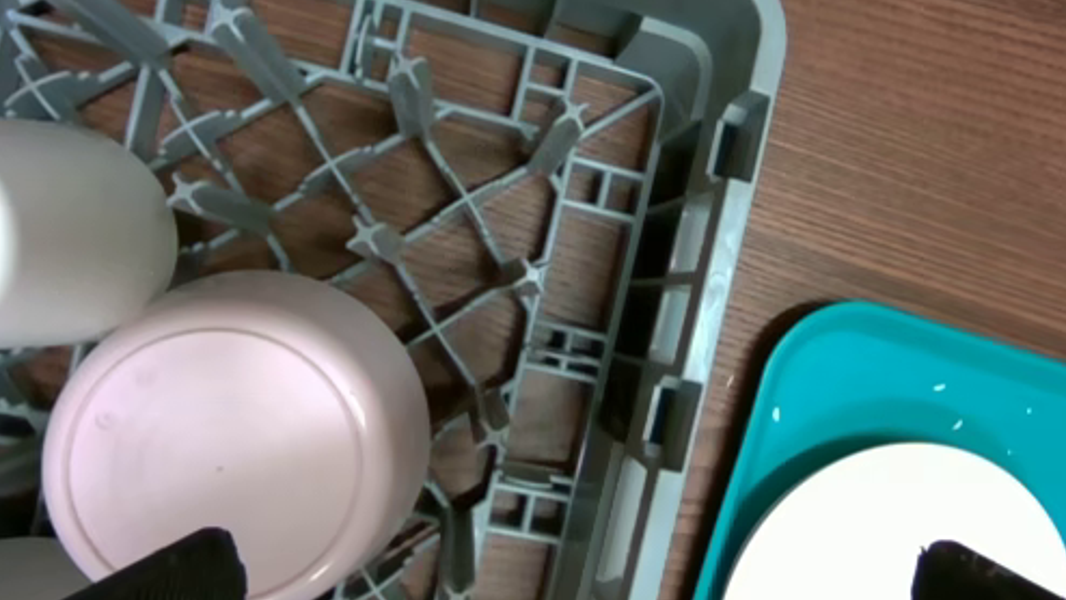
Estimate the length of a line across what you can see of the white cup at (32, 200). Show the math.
True size ≈ 6.2 cm
Opposite edges: (32, 121), (32, 344)
Size in pixels = 344 - 121 = 223 px
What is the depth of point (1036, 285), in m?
0.362
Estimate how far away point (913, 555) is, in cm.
34.2
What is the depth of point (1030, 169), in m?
0.360
